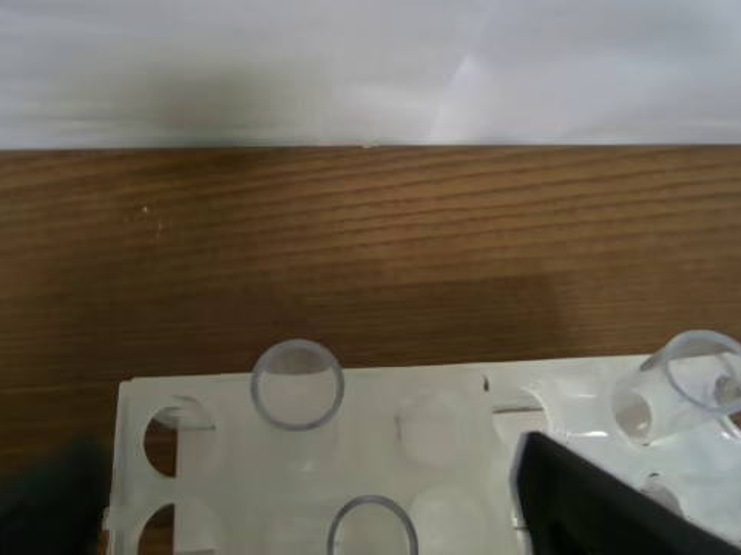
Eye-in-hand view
Expressed in the hand's own frame, the displacement to the test tube at <695, 384> is 9 centimetres right, 0 centimetres up and 3 centimetres forward.
